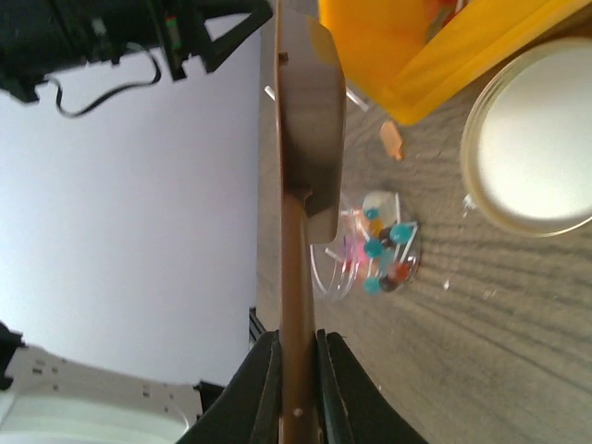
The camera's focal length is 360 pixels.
(1) Is the point at (265, 289) less than 30 centimetres out from the lens? Answer yes or no.
Solution: no
(2) Is the point at (150, 241) less than 140 centimetres out from the lens? Answer yes or no.
Solution: yes
(3) Is the point at (64, 377) less than 15 centimetres out from the lens? Answer yes or no.
Solution: no
(4) Is the point at (30, 287) less than 100 centimetres out from the lens? Answer yes or no.
Solution: yes
(5) Is the point at (436, 174) less than 9.6 centimetres out from the lens? Answer yes or no.
Solution: no
